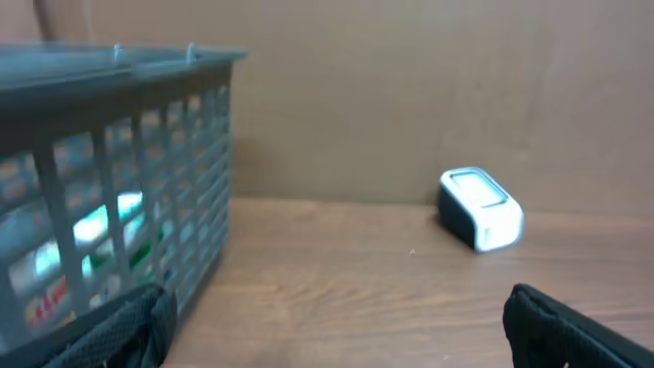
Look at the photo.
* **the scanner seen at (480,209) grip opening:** 10.5 cm
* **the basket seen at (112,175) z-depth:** 21.1 cm
